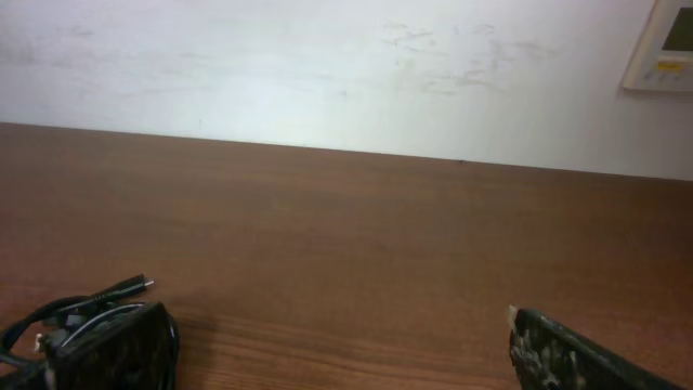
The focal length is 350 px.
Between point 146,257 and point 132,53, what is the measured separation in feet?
1.34

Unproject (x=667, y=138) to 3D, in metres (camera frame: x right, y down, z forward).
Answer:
(0.515, -0.090, 0.554)

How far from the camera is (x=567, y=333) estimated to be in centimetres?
7.6

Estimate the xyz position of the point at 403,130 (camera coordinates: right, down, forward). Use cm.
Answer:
(10.2, -10.9, 60.0)

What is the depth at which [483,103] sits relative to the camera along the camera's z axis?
0.56m

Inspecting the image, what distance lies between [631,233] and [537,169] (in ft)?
0.60

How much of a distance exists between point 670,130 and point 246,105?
68.9 centimetres

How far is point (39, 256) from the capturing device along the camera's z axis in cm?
36.0

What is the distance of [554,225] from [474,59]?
10.67 inches

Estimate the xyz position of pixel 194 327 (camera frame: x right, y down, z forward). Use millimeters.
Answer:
(-124, 111, 291)

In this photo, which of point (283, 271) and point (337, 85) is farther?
point (337, 85)

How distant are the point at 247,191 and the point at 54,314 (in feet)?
0.82

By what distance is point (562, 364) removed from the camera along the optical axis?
7.4 centimetres

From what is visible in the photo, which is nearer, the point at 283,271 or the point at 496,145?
the point at 283,271

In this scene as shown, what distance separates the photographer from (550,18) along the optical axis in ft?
1.63

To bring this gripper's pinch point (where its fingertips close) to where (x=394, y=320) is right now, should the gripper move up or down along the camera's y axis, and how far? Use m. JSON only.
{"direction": "down", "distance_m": 0.074}

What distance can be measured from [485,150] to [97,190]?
59.6cm

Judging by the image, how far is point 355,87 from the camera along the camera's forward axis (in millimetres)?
575

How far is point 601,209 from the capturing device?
1.596ft

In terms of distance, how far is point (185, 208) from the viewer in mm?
449

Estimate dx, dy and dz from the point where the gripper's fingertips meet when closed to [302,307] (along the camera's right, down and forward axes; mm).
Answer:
(-36, 66, 220)

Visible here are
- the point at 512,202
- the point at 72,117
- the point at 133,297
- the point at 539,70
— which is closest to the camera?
the point at 133,297

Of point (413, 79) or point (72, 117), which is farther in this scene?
point (72, 117)

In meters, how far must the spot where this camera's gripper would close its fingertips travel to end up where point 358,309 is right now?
0.23

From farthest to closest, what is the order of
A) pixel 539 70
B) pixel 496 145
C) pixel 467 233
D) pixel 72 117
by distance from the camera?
pixel 72 117, pixel 496 145, pixel 539 70, pixel 467 233

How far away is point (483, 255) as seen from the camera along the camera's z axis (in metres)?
0.39

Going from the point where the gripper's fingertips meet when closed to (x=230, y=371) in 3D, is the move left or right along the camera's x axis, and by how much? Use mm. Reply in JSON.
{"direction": "left", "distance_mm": 84}
